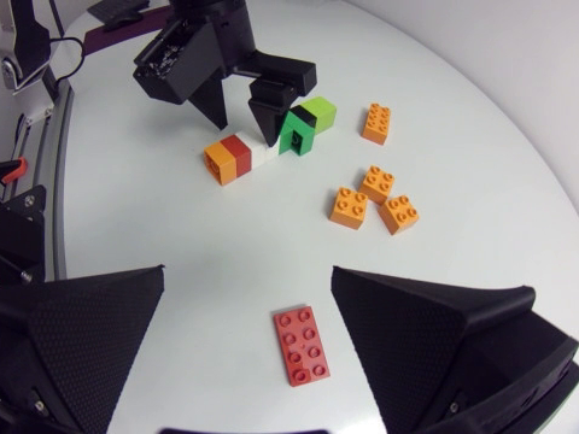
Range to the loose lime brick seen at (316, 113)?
About 31.1 cm.
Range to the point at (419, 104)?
About 41.7 cm.
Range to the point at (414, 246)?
About 27.2 cm.
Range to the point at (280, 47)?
About 46.5 cm.
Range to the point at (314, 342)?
About 20.4 cm.
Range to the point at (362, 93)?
About 40.5 cm.
